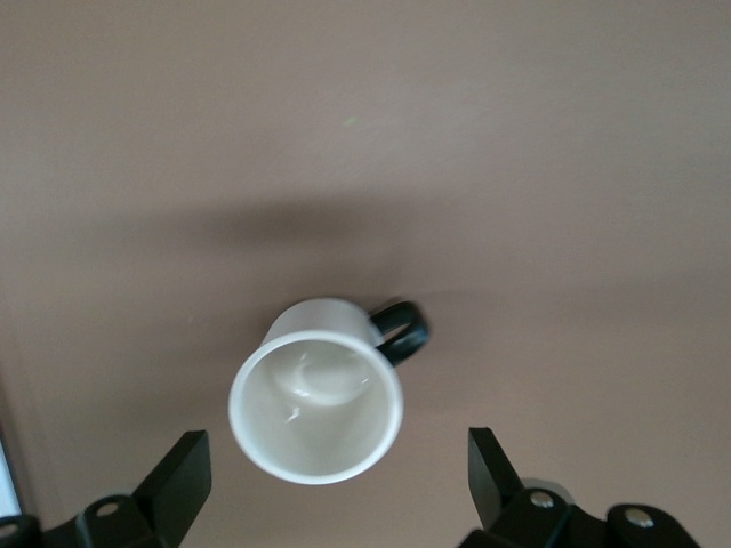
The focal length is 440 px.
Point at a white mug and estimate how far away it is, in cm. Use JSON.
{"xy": [315, 400], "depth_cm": 33.2}
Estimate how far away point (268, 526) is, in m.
0.358
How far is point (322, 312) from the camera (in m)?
0.282
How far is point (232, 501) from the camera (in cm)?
35.3
